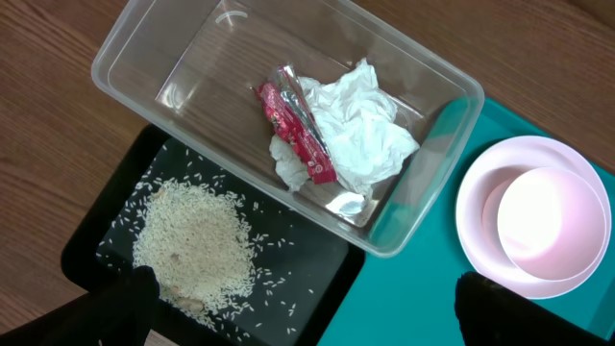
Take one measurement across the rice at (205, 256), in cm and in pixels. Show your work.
Real size: about 14.9 cm
Edge pixels: (154, 193), (236, 294)
Size in the image = sqrt((236 - 154)^2 + (294 - 193)^2) = 130 px
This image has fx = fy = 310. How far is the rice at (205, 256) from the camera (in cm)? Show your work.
Distance from the camera = focal length * real size / size in the image = 310 * 14.9 / 130 = 35.5 cm
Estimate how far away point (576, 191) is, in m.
0.352
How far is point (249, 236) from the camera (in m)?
0.358
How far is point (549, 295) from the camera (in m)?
0.356
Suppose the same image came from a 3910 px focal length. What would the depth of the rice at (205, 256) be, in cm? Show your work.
Distance from the camera = focal length * real size / size in the image = 3910 * 14.9 / 130 = 448.1 cm
